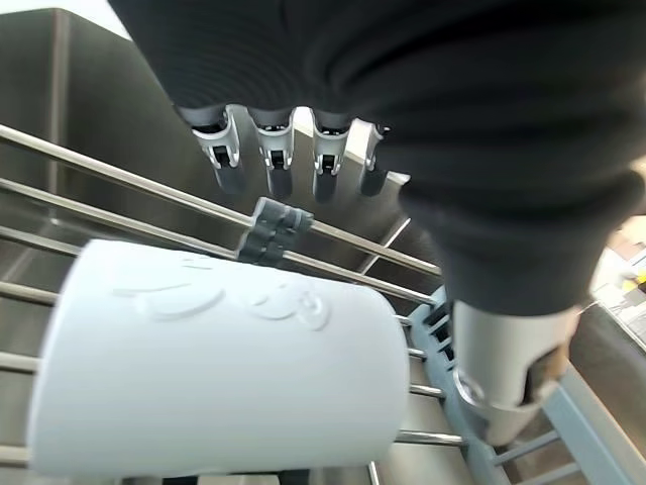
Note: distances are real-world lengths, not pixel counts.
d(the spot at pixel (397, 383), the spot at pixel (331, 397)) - 0.03 metres
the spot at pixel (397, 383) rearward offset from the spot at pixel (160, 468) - 0.03 metres
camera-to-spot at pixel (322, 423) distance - 0.10 metres
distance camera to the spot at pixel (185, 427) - 0.09 metres
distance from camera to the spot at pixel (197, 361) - 0.09 metres
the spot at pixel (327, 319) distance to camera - 0.12 metres
